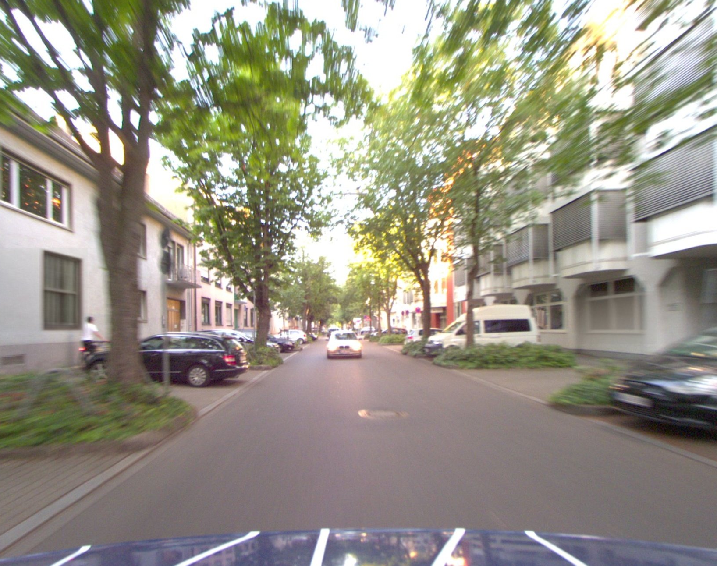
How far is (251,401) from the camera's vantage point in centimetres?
892

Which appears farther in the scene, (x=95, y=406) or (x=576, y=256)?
(x=576, y=256)

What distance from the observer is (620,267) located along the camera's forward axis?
15512 mm

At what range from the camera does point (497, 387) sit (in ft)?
35.5

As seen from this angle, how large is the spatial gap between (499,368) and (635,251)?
549cm

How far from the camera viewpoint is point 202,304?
2630 centimetres

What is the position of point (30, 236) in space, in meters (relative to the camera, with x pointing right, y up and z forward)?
(-9.95, 1.38, 11.49)

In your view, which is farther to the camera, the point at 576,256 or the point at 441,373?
the point at 576,256

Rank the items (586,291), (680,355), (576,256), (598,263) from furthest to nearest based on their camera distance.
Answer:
1. (586,291)
2. (576,256)
3. (598,263)
4. (680,355)

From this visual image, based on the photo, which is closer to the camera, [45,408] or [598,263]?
[45,408]

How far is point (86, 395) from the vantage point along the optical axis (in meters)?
5.97

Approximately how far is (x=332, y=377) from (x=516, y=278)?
1343cm

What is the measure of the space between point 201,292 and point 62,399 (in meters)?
22.1

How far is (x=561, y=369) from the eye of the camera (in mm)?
13430

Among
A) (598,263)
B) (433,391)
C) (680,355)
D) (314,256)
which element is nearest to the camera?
(680,355)

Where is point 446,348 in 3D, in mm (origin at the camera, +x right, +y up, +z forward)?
(3700, -2879, 17350)

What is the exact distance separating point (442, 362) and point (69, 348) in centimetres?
1343

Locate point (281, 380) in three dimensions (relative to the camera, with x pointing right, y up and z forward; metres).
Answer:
(-2.52, -3.18, 12.46)

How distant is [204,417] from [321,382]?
483cm

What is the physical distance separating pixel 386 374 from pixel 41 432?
1042cm

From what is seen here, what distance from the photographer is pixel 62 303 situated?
43.2 ft

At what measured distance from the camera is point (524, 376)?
41.7ft

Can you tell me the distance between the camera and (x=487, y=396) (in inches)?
375
